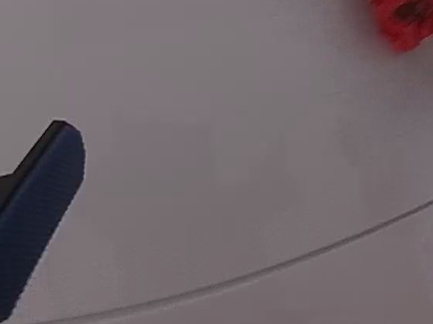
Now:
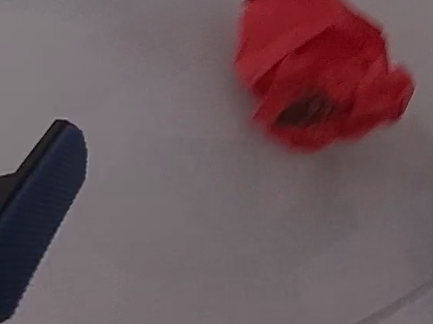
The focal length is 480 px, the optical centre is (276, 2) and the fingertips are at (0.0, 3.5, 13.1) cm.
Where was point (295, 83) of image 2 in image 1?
out of view
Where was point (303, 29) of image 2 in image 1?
out of view
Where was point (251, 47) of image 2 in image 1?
out of view
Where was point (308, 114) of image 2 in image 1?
[414, 12]
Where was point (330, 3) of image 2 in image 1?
out of view
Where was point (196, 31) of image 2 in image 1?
out of view
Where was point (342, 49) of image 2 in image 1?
out of view
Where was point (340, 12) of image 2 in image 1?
out of view
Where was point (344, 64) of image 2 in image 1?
out of view
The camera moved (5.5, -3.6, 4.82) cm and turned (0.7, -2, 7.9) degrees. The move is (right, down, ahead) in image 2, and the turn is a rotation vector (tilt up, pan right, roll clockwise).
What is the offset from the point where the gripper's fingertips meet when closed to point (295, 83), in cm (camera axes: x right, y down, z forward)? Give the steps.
In image 1: out of view, so can't triangulate
Depth by eye ≈ 14.0 cm
Right of the camera = (x - centre x) · depth / focal length = (295 - 276) · 14.0 / 480 = 0.6 cm
Down from the camera = (y - centre y) · depth / focal length = (83 - 2) · 14.0 / 480 = 2.4 cm
Offset = (right, down, depth) - fingertips = (0.6, 2.4, 14.0) - (0.0, 3.5, 13.1) = (0.6, -1.1, 0.9) cm
Would closing now pinch that exact spot? maybe
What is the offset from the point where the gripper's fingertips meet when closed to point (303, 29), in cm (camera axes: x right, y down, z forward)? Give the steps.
In image 1: out of view, so can't triangulate
Depth by eye ≈ 14.6 cm
Right of the camera = (x - centre x) · depth / focal length = (303 - 276) · 14.6 / 480 = 0.8 cm
Down from the camera = (y - centre y) · depth / focal length = (29 - 2) · 14.6 / 480 = 0.8 cm
Offset = (right, down, depth) - fingertips = (0.8, 0.8, 14.6) - (0.0, 3.5, 13.1) = (0.8, -2.7, 1.5) cm
Would closing now pinch that exact spot? no
